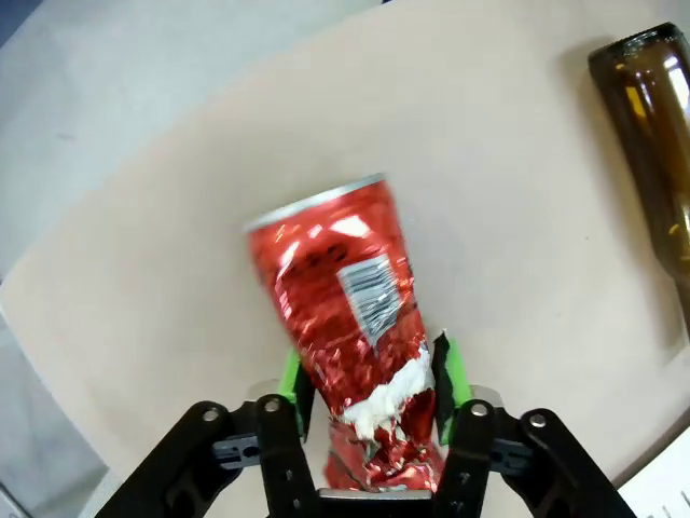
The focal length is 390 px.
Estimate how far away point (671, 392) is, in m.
0.186
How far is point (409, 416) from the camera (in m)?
0.126
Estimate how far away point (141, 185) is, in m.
0.148
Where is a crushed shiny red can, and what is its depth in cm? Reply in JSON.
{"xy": [345, 303], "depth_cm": 12.2}
